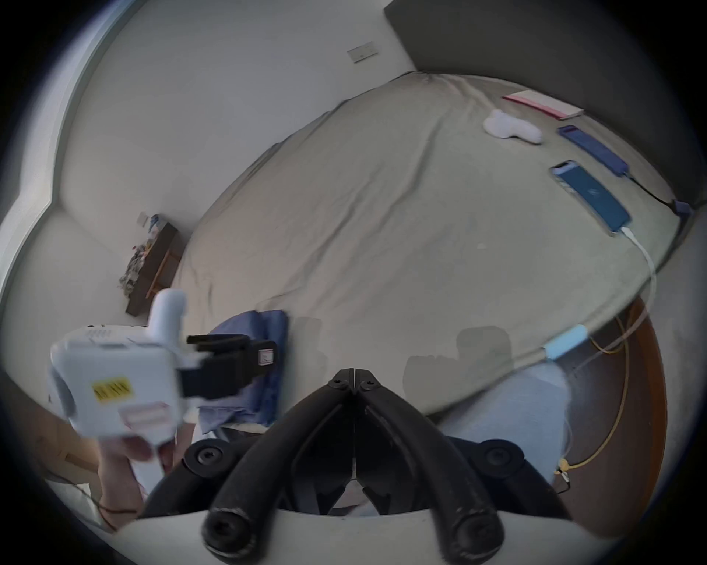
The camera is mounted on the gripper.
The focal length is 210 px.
<question>Let me know whether the spot at pixel (460,126) is farther from the camera than 20 cm.
Options: No | Yes</question>
<answer>Yes</answer>
<question>Compute the norm of the vector from the spot at pixel (446,369) to the spot at pixel (460,126).
Options: 50 cm | 33 cm | 76 cm | 116 cm</question>
<answer>50 cm</answer>
<question>What's the camera depth reading for the spot at pixel (267,112)?
Options: 157 cm | 255 cm | 97 cm</question>
<answer>97 cm</answer>
<question>What's the distance to the spot at pixel (357,324) from the camera position?
Options: 14 cm | 26 cm</question>
<answer>26 cm</answer>
<question>Camera-to-spot at pixel (502,345) range?
Options: 8 cm | 16 cm</question>
<answer>16 cm</answer>
<question>Need to know the nearer one: the spot at pixel (446,369) or the spot at pixel (373,394).
Options: the spot at pixel (373,394) | the spot at pixel (446,369)</question>
<answer>the spot at pixel (373,394)</answer>
<question>Measure the spot at pixel (357,324) to the spot at pixel (373,394), straight line.
Options: 33 cm | 111 cm | 18 cm | 60 cm</question>
<answer>18 cm</answer>
